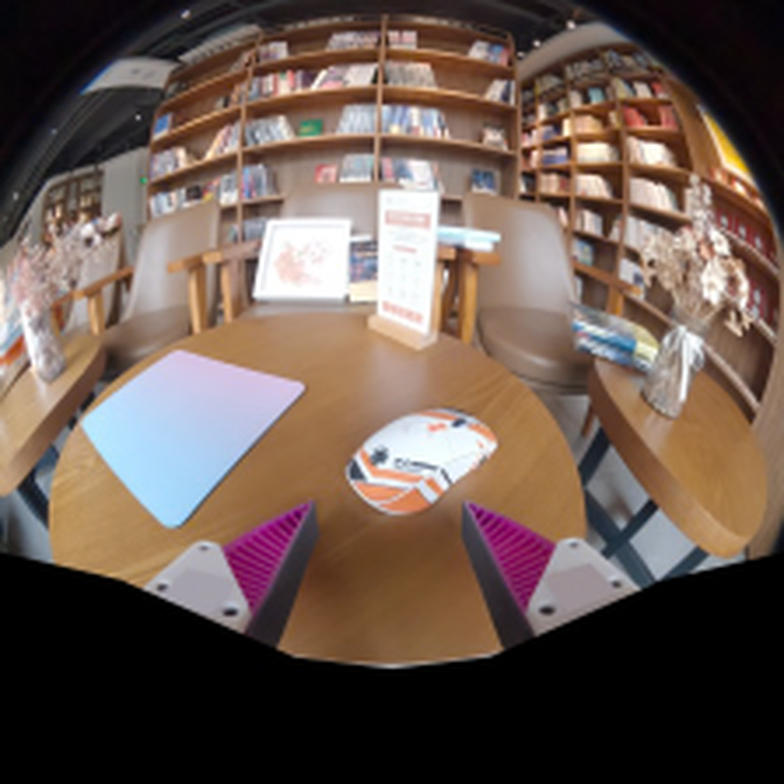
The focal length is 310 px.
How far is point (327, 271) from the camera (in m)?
0.873
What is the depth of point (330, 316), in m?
0.500
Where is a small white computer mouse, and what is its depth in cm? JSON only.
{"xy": [411, 460], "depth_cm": 20.4}
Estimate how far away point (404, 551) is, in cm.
18.0
